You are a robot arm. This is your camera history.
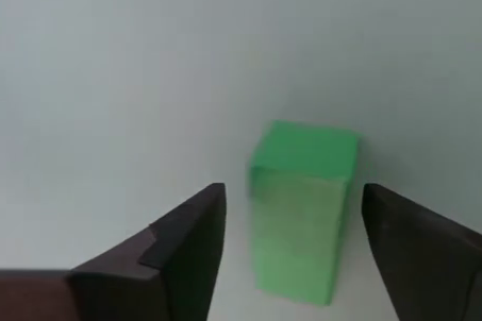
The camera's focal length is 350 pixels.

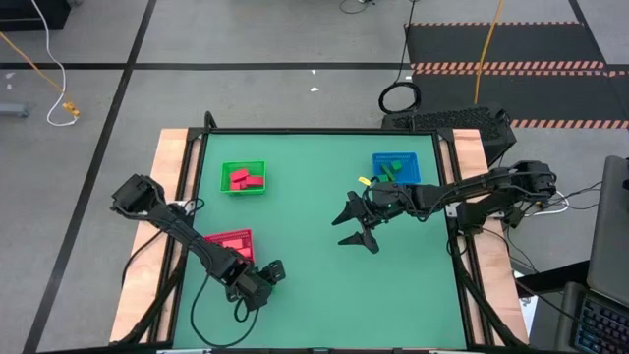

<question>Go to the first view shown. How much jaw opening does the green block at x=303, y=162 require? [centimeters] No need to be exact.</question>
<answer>3</answer>
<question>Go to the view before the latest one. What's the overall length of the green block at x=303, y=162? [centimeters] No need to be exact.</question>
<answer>6</answer>
